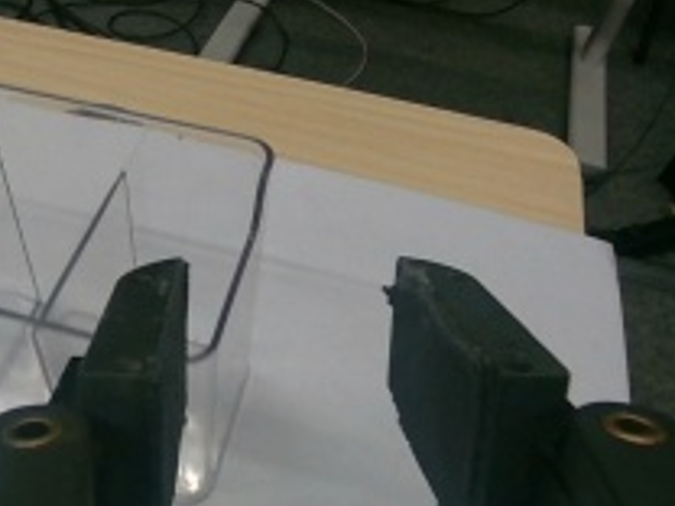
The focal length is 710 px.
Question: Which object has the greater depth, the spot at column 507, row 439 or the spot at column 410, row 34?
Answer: The spot at column 410, row 34.

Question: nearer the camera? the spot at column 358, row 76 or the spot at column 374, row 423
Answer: The spot at column 374, row 423.

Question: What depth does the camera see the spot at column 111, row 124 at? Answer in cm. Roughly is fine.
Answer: 19 cm.

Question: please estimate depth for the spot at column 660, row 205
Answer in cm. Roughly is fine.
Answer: 136 cm.

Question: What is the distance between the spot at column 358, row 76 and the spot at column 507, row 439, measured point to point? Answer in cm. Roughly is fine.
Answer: 146 cm.

